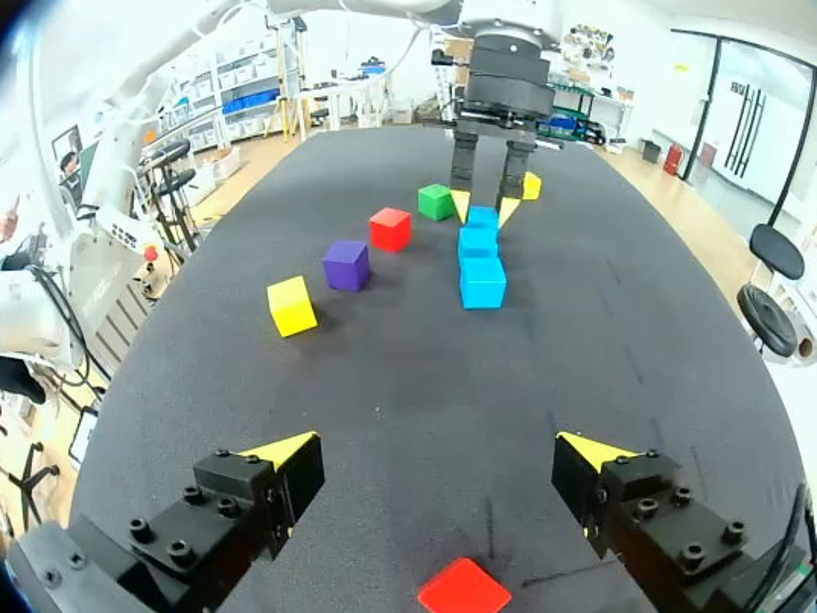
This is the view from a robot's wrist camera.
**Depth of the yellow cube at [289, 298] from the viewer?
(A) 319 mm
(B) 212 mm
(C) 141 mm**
B

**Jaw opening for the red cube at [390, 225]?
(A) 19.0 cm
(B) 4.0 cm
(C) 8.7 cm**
B

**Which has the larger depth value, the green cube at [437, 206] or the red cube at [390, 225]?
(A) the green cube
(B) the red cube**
A

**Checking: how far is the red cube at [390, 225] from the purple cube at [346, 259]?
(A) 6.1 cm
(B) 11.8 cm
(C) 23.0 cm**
A

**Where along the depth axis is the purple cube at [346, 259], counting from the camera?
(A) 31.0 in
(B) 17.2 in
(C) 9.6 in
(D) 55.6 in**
C

